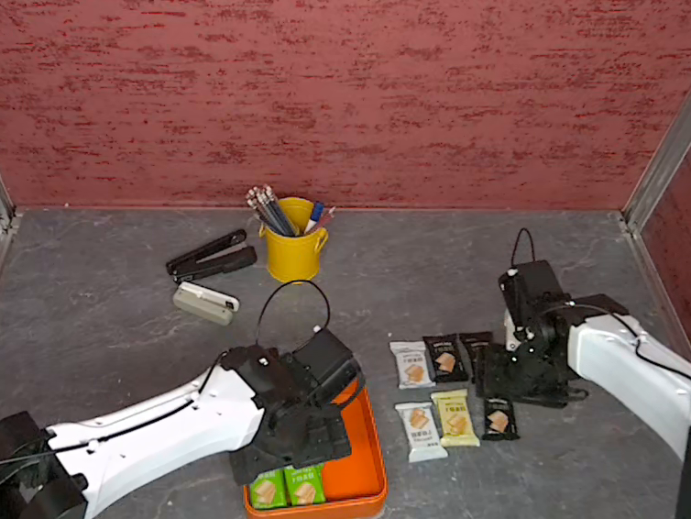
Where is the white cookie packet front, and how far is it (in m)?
(419, 426), 0.947 m
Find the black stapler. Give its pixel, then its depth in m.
(232, 250), 1.142 m
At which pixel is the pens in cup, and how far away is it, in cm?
(261, 198), 101.3 cm
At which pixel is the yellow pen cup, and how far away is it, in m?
(293, 256), 1.099 m
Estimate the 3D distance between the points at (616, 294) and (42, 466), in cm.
98.1
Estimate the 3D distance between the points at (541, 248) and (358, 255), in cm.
32.9
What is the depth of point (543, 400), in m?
0.821
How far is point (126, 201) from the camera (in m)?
1.260
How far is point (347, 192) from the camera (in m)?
1.244
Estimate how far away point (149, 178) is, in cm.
121.6
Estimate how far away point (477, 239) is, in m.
1.208
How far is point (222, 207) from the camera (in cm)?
126.9
